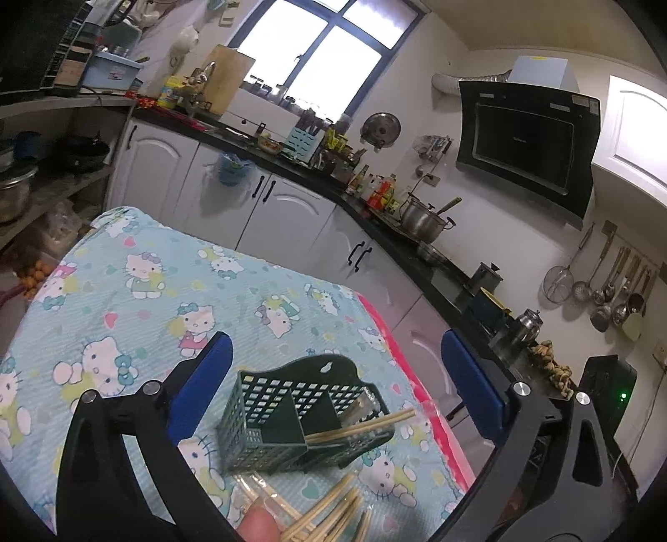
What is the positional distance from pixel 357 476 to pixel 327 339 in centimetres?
29.6

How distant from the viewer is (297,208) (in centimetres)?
135.0

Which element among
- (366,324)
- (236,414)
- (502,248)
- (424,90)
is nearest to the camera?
(236,414)

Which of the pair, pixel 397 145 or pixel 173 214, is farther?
pixel 397 145

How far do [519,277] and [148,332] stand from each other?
51.63 inches

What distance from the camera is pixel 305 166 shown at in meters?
1.611

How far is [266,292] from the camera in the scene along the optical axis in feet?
1.808

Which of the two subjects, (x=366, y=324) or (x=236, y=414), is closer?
(x=236, y=414)

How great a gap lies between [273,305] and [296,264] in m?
1.019

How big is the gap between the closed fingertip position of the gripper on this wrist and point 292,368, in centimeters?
12.7

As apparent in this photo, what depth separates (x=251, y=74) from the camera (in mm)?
1359

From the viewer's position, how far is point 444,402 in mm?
575

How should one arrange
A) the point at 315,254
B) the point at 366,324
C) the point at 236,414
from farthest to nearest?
1. the point at 315,254
2. the point at 366,324
3. the point at 236,414

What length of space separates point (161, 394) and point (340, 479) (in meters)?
0.323

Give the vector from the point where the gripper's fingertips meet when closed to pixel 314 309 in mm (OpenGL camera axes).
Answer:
(-42, -67, -471)

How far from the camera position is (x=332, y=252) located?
131.2 cm

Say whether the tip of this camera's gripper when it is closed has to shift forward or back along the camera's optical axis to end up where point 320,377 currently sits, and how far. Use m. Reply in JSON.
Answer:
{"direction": "forward", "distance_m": 0.123}

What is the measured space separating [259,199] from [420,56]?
1.813m

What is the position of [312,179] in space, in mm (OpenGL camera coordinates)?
(-113, 476, -1363)

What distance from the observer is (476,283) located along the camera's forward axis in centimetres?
99.8

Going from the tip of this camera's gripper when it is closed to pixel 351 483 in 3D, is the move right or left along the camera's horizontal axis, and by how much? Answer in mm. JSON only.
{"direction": "right", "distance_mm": 26}

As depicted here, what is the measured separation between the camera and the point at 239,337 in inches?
15.73

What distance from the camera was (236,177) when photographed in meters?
1.063

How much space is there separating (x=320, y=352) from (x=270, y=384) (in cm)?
25.6

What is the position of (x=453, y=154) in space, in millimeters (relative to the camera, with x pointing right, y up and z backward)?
(829, 761, -1511)

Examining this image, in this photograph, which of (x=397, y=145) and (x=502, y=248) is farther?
(x=397, y=145)

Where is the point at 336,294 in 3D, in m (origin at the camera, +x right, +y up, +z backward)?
(0.010, -0.082, -0.729)
